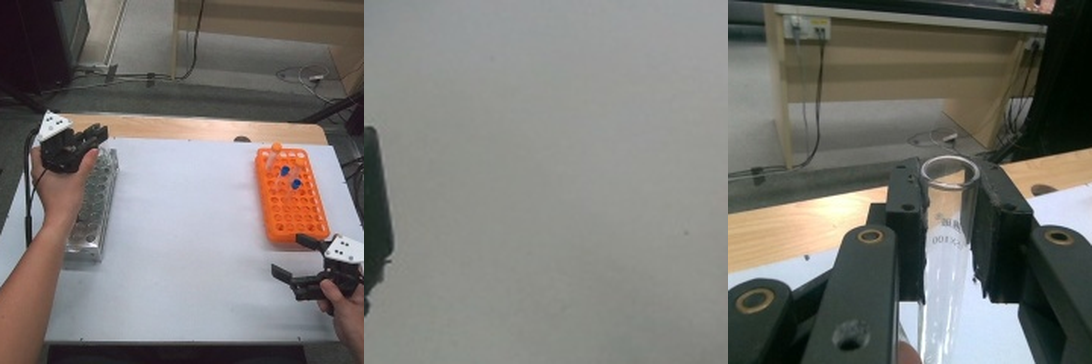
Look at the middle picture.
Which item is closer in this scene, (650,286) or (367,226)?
(367,226)

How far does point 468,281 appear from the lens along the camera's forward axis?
0.21 meters

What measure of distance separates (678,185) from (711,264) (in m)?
0.04

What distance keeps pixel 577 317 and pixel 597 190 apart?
57 millimetres

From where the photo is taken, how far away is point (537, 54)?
0.30 metres

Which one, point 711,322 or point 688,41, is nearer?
point 711,322

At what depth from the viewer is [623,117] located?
0.26 m

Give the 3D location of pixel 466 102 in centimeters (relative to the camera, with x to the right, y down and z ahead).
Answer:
(-4.0, -4.1, 28.4)

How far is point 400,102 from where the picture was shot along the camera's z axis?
293 mm

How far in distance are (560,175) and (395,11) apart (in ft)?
0.64

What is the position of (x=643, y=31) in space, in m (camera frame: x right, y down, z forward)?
(0.055, -0.085, 0.301)

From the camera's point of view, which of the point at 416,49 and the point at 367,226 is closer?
the point at 367,226

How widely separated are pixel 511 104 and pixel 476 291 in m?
0.11

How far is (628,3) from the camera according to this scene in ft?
1.06

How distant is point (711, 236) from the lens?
20.3cm

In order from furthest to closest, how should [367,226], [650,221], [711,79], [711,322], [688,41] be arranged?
[688,41] > [711,79] > [650,221] > [711,322] > [367,226]

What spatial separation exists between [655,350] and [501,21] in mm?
226

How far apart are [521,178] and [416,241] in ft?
0.17

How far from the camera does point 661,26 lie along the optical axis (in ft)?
0.99

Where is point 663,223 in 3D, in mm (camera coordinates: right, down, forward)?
(46, 16, 210)

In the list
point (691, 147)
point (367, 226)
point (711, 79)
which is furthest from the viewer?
point (711, 79)

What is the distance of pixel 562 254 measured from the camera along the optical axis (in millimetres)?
210

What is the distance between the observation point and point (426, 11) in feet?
1.17
